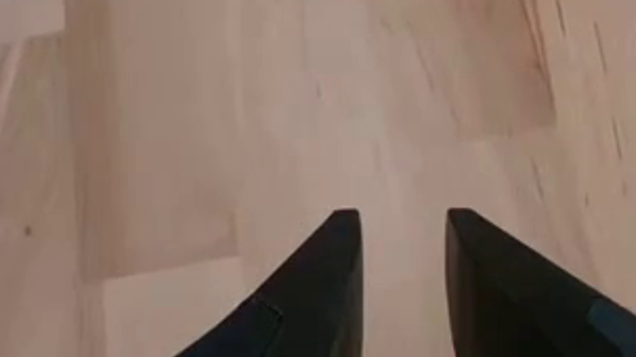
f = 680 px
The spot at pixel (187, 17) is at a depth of 20.9 cm.
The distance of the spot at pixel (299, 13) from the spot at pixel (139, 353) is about 10.6 cm.
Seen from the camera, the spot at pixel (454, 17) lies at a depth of 19.5 cm.
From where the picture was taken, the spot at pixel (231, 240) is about 19.4 cm away.
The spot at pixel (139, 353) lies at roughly 19.3 cm from the camera.
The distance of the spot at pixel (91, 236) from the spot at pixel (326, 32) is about 9.0 cm.
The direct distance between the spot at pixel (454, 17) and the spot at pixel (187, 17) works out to 8.1 cm.
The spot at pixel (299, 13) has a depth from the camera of 20.3 cm.
